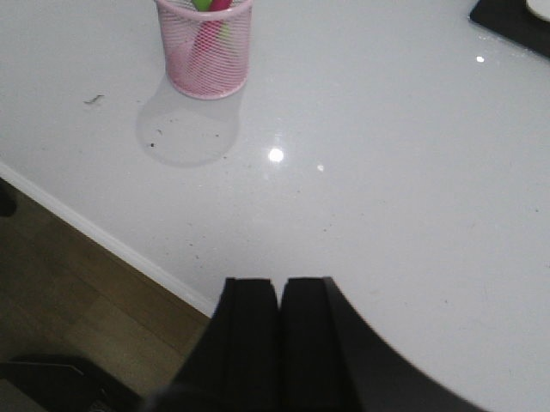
Now find how far the pink holder at [207, 47] is from the surface at [508, 307]. No need to be exact.
About 32 cm.

Estimate the camera's range to the surface at [119, 30]. No need to be exact.
About 44 cm.

If I drew a straight line from the surface at [537, 153] to the surface at [485, 202], how long would it be? No need to be exact.
About 9 cm.

